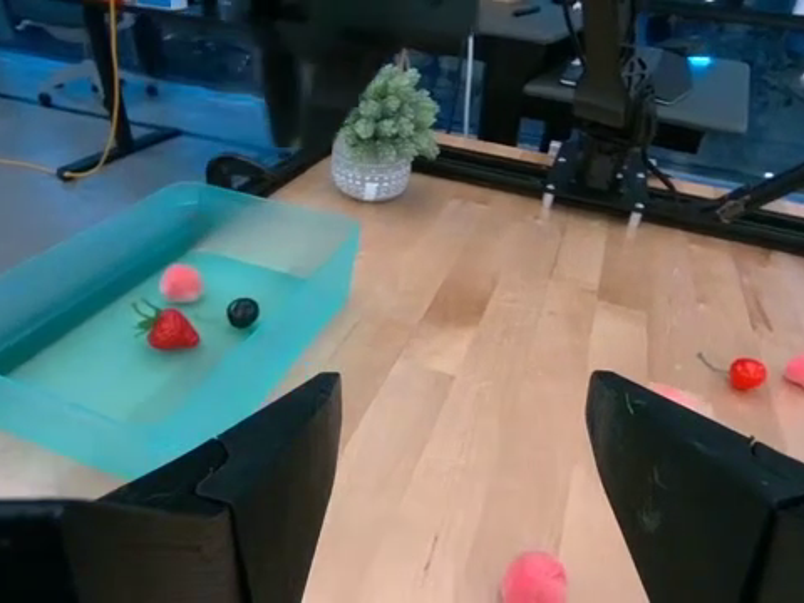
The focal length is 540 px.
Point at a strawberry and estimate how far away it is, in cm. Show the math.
Pixel: (168, 327)
Edges: (140, 321), (198, 338)
Size in the image = √((198 - 140)² + (338 - 321)²) = 60 px
Actual size ≈ 4.5 cm
Distance from the camera = focal length · actual size / size in the image = 540 · 4.5 / 60 = 40.5 cm
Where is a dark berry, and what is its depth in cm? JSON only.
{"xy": [242, 310], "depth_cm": 42.4}
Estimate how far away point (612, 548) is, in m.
0.304
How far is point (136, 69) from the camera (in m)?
3.779
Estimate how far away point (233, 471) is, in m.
0.067
